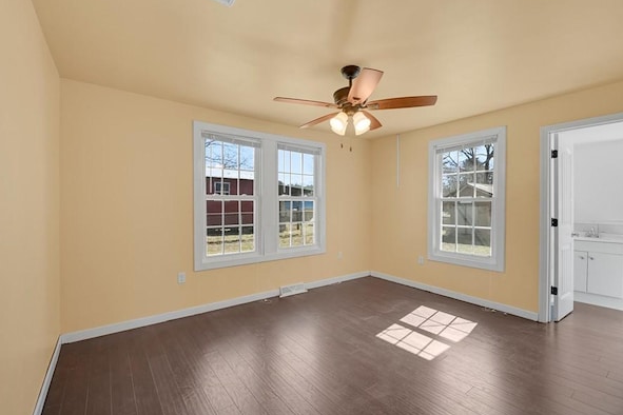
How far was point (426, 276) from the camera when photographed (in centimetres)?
455

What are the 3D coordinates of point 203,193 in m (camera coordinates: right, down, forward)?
(-1.34, -0.18, 3.55)

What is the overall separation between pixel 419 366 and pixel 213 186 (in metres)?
2.95

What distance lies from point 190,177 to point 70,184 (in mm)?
1133

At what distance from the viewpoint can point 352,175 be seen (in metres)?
5.18

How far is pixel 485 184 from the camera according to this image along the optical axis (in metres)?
3.97

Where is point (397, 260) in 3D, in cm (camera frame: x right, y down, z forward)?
(147, 91, 498)

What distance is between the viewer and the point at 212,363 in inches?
95.2

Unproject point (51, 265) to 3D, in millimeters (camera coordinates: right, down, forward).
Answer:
(-2116, 475, 2289)

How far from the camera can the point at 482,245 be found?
158 inches

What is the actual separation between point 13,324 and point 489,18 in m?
3.18

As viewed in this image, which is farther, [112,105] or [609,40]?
[112,105]

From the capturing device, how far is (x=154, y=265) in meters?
3.19

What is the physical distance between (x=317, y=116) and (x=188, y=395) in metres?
3.26

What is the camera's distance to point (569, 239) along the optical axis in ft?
12.1

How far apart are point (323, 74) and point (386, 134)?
2.64 meters

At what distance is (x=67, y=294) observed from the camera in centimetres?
271

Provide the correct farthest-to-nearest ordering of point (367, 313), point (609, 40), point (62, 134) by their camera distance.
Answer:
point (367, 313), point (62, 134), point (609, 40)

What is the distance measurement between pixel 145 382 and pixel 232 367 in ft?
2.09

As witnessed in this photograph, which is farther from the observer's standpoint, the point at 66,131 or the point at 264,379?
the point at 66,131

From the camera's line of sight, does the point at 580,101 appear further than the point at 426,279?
No

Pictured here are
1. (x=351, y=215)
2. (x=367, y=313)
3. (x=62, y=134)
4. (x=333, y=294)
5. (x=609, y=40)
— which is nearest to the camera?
(x=609, y=40)

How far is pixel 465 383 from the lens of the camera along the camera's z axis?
2.20 metres
